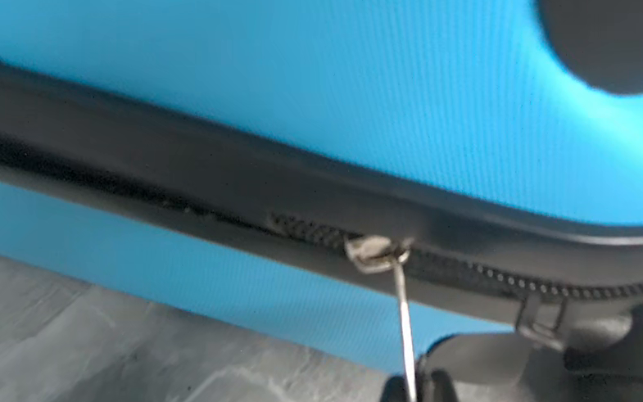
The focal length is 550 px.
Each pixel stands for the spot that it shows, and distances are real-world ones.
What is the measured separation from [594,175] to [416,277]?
4.7 centimetres

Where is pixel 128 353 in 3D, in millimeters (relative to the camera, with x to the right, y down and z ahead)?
(-63, 46, 221)

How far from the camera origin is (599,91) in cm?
7.2

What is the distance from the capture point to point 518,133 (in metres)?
0.079

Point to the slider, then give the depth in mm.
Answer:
(373, 254), 111 mm

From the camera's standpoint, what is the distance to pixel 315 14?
0.237ft

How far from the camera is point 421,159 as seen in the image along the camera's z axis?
0.092m

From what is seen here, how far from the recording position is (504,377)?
16.4cm

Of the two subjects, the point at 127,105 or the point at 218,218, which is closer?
the point at 127,105

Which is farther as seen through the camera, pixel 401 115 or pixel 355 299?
pixel 355 299

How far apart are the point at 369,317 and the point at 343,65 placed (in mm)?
85

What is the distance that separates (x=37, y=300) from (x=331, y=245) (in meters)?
0.148

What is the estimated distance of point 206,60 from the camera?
8.6cm

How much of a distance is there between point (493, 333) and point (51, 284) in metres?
0.167

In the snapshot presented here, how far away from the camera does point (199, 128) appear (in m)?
0.097

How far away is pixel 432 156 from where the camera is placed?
0.297 ft

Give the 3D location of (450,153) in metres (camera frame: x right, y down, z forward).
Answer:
(0.021, -0.007, 0.088)

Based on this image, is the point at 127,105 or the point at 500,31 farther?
the point at 127,105
